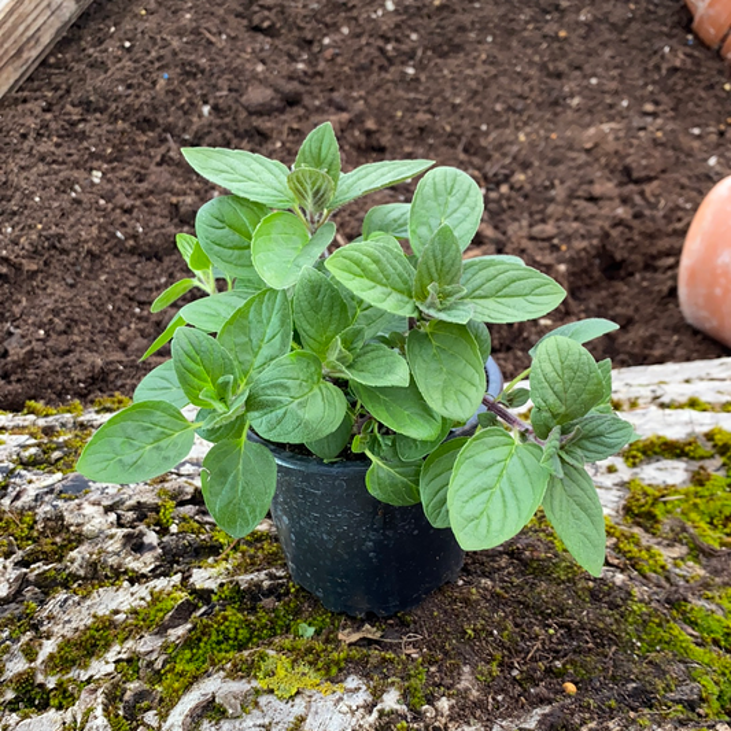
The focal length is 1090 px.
1. What is the depth value of the green leaf at (494, 488), in cm? Format: JSON
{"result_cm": 40.5}
2. Farther one, the mint plant at (366, 358) or the black plastic pot at (358, 535)? Format: JSON
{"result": "black plastic pot"}
3. Give me the depth of the pot rim at (365, 462). Report lengths in cm. Format: JSON
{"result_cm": 45.7}
4. How far do you reckon the plant stem at (510, 418) is from the mint plant at (366, 358), in cm? Format: JSON
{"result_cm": 6.6}
